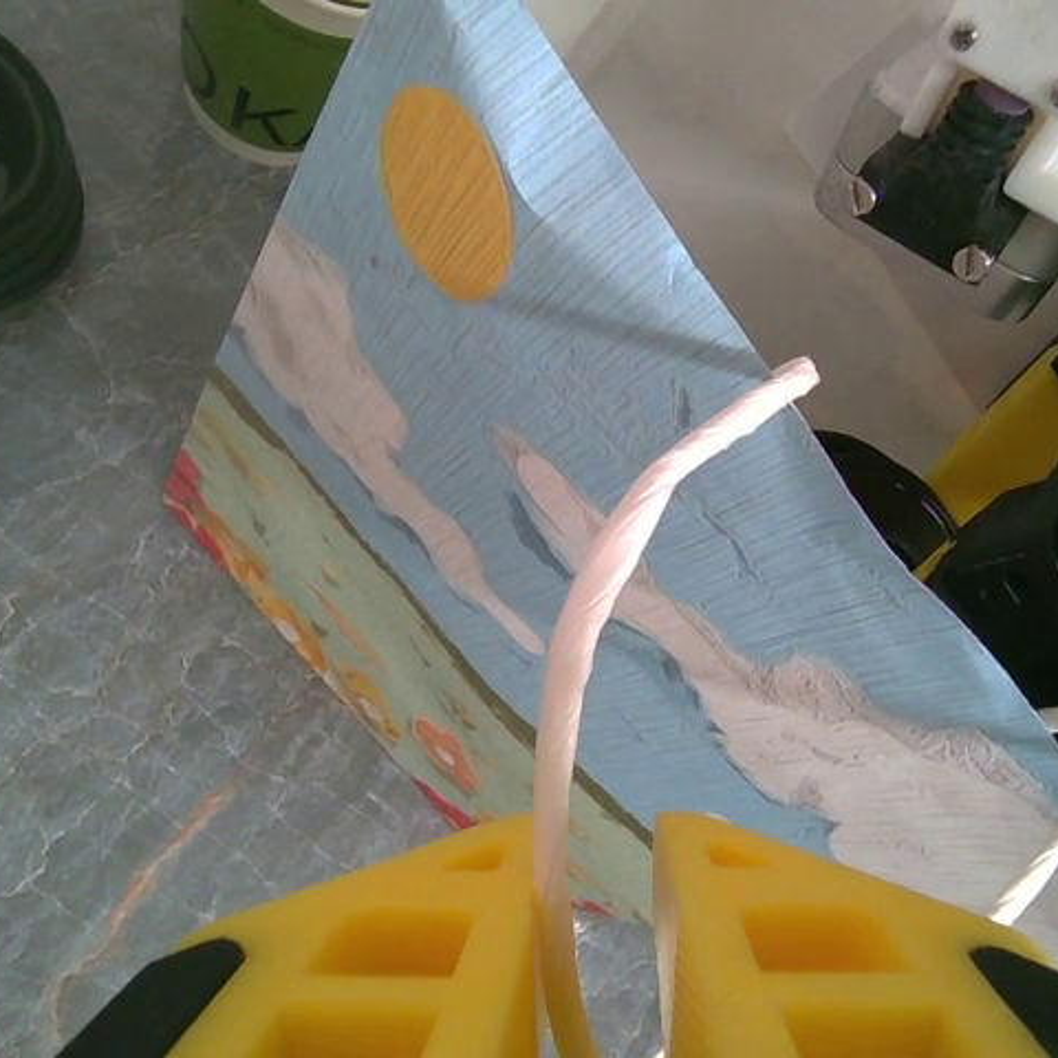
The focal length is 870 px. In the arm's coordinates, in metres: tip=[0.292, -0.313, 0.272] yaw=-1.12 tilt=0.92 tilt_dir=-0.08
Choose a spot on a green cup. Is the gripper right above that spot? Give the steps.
Green cup: at (274, 67)
Where the gripper would land: (203, 822)
Gap right in the image ≈ -0.019 m, ignoring height (the point only appears right of the landing spot because of the viewpoint)
Gap up in the image ≈ 0.261 m
Image right, in the arm's axes = (cos(yaw), sin(yaw)) = (cos(-1.12), sin(-1.12)) = (0.436, -0.900)
Image up, in the arm's axes = (-sin(yaw), cos(yaw)) = (0.900, 0.436)
Move = gap right * image right + gap up * image up = -0.019 * (0.436, -0.900) + 0.261 * (0.900, 0.436) = (0.227, 0.131) m
New position = tip + move = (0.292, -0.313) + (0.227, 0.131) = (0.519, -0.182) m
Distance to move = sqrt(0.227^2 + 0.131^2) = 0.262 m
Lined up (within 0.02 m)? 0.262 >= 0.02, so no
